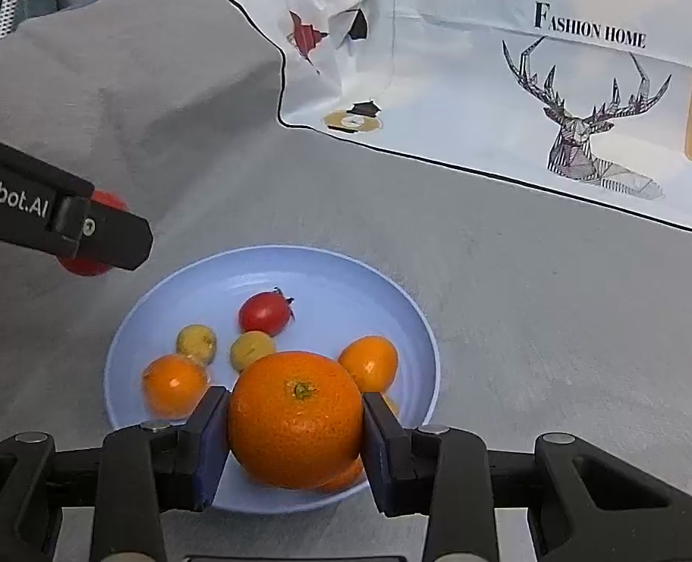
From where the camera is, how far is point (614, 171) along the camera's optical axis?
51.2cm

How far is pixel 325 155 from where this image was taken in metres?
0.532

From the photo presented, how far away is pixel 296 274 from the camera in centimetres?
39.2

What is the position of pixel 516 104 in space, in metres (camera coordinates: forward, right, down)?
(0.587, 0.190, -0.193)

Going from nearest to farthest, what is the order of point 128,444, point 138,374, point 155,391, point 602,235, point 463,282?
point 128,444
point 155,391
point 138,374
point 463,282
point 602,235

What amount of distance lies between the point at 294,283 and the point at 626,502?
32.3 cm

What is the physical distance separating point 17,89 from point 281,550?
33.1cm

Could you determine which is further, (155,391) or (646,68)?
(646,68)

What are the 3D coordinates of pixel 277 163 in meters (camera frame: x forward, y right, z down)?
(0.521, -0.063, -0.110)

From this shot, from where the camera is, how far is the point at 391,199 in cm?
48.4

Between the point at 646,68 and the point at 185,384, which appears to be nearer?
the point at 185,384

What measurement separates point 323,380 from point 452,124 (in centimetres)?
50.3

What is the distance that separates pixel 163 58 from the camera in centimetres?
41.0

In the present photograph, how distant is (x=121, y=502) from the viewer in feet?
0.228

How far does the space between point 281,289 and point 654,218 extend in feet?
1.113

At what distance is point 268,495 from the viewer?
278 mm

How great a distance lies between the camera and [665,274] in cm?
41.0

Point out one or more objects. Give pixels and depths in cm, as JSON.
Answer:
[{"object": "large orange", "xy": [296, 418], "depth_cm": 11.9}, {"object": "light blue plate", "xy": [363, 285], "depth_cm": 37.8}, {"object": "small red tomato", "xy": [265, 313], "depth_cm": 34.9}]
